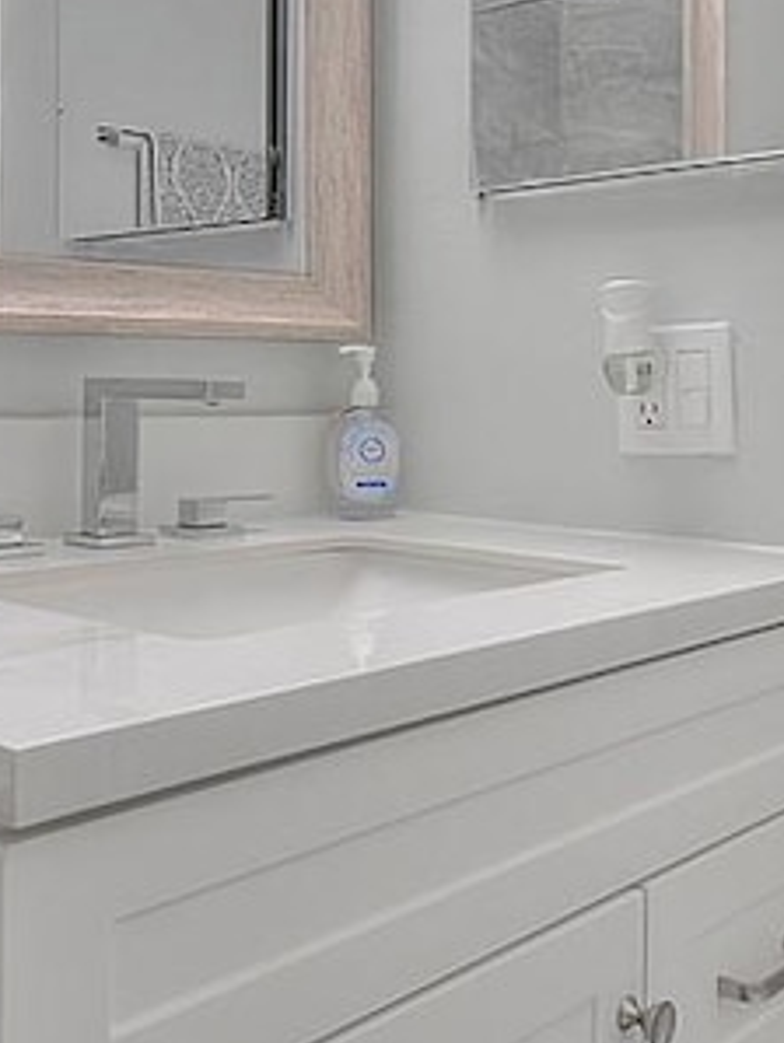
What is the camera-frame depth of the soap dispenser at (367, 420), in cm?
159.6
